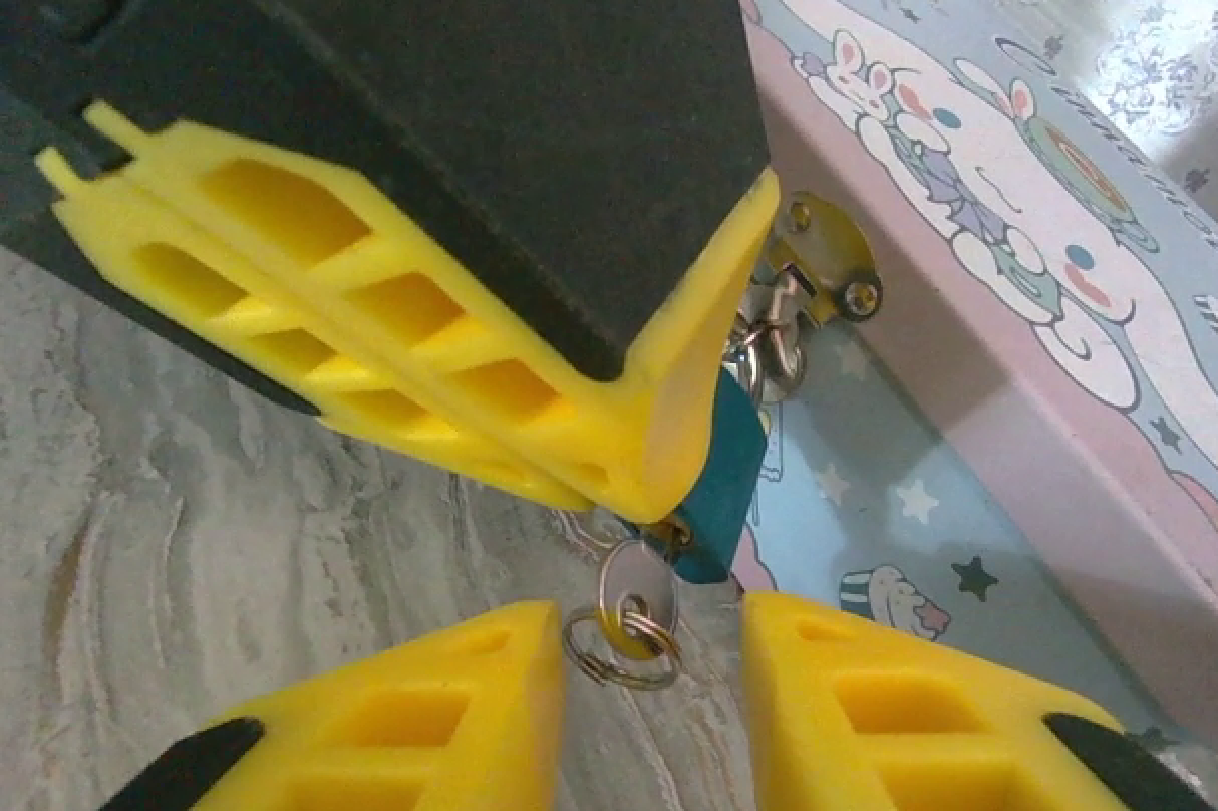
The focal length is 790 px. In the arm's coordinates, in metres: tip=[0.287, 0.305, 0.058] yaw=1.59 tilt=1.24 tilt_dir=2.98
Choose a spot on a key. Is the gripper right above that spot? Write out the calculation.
Key: pixel (643, 573)
Where the gripper would land: (650, 637)
Offset right in the image ~ -0.002 m
Offset up in the image ~ 0.007 m
Image right, in the arm's axes = (cos(yaw), sin(yaw)) = (cos(1.59), sin(1.59)) = (-0.019, 1.000)
Image up, in the arm's axes = (-sin(yaw), cos(yaw)) = (-1.000, -0.019)
Move = offset right * image right + offset up * image up = -0.002 * (-0.019, 1.000) + 0.007 * (-1.000, -0.019) = (-0.007, -0.002) m
Goal = tip + move = (0.287, 0.305) + (-0.007, -0.002) = (0.280, 0.303) m
Length of the move = sqrt((-0.007)**2 + (-0.002)**2) = 0.007 m
Lined up (within 0.02 m)? 0.007 < 0.02, so yes
